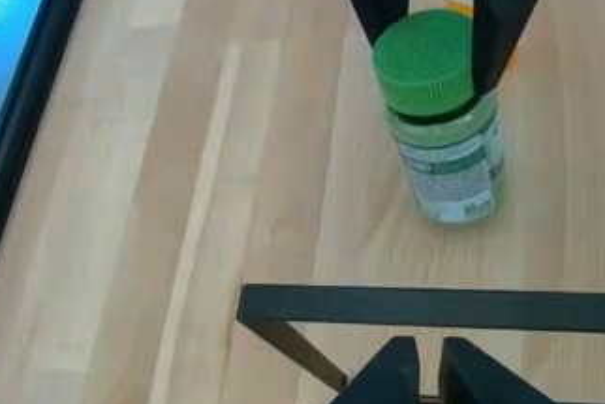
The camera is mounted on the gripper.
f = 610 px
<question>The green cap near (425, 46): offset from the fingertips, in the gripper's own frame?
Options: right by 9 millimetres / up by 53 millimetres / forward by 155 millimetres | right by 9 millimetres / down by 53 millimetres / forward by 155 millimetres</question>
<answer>right by 9 millimetres / up by 53 millimetres / forward by 155 millimetres</answer>
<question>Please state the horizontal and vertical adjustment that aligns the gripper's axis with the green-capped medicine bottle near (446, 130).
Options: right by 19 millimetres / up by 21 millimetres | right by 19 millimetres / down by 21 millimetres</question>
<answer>right by 19 millimetres / up by 21 millimetres</answer>
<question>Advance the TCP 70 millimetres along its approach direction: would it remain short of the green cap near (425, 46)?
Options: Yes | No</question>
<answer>Yes</answer>
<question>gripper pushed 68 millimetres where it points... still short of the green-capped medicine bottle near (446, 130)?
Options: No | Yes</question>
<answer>Yes</answer>
